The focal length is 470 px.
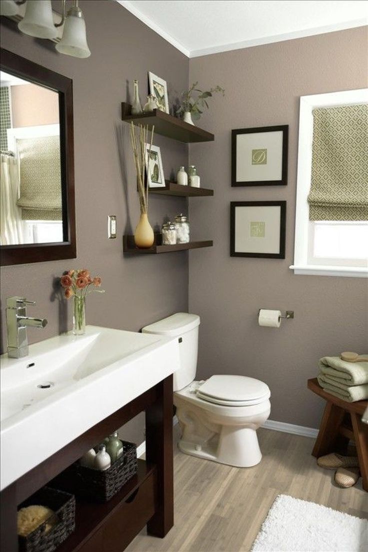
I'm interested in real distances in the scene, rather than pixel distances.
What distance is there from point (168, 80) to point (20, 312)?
179 cm

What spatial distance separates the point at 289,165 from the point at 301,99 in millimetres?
387

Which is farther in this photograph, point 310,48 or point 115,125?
point 310,48

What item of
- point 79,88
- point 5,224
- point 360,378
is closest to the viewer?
point 5,224

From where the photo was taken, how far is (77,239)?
2111 mm

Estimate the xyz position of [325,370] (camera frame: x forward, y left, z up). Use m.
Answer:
(2.57, -0.77, -0.52)

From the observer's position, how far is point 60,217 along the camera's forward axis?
78.1 inches

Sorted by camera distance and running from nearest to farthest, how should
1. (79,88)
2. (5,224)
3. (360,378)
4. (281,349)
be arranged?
(5,224)
(79,88)
(360,378)
(281,349)

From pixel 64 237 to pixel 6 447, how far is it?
1.05 m

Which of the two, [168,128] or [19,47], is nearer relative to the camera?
[19,47]

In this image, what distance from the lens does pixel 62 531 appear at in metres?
1.55

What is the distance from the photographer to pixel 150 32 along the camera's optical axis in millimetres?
2592

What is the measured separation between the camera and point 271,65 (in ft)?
9.34

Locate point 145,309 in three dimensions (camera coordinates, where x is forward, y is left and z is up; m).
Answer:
(2.70, 0.22, -0.19)

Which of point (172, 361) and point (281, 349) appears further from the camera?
point (281, 349)

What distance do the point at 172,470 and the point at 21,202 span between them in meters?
1.32

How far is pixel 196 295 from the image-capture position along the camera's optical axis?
324 centimetres

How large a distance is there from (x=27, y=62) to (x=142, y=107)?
0.86 meters

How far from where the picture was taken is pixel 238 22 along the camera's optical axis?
2600 mm

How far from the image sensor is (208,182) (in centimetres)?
313

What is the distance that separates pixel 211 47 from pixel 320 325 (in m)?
1.87

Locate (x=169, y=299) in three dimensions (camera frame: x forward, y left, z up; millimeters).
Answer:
(2979, 94, -151)

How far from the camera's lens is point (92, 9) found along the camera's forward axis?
6.87ft
